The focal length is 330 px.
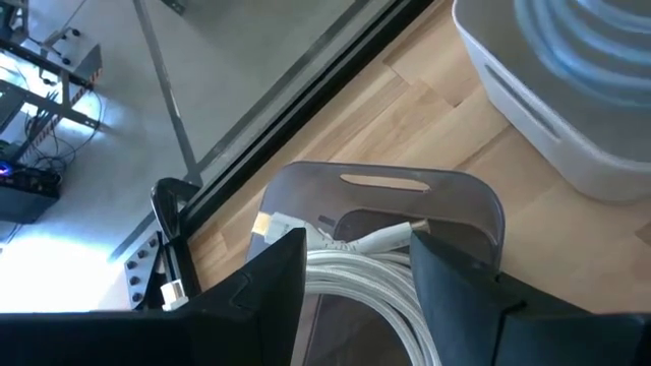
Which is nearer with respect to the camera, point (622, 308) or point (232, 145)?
point (622, 308)

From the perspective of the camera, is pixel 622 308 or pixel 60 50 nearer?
pixel 622 308

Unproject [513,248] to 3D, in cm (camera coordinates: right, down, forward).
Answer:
(11.8, 4.0, 20.9)

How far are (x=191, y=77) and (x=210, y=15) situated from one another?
0.500 meters

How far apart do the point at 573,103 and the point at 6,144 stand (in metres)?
3.742

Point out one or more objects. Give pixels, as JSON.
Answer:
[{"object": "grey bin", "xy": [427, 183]}, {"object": "white coiled cable", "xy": [356, 249]}]

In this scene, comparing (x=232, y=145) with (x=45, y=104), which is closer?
(x=232, y=145)

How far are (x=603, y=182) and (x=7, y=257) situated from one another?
13.116 ft

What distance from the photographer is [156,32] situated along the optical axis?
266.9 cm

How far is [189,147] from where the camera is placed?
193.8 centimetres

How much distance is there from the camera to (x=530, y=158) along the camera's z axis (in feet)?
0.716

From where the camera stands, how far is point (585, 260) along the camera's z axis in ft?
0.622

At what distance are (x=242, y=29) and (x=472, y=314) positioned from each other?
2.292 m

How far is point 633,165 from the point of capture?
0.414 ft

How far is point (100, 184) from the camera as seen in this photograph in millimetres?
2379

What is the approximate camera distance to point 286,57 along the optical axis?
5.753 ft

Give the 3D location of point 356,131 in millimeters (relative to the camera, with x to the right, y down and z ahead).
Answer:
(25, -50, 299)

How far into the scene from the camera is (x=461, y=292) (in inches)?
2.83
